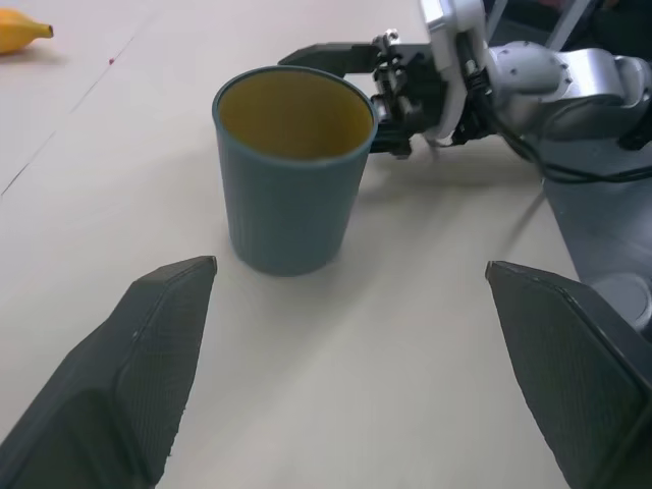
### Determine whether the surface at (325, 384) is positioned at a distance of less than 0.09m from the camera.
nope

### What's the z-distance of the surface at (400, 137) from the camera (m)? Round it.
0.27

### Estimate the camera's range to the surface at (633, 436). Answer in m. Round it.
0.06

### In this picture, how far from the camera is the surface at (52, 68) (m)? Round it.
0.35

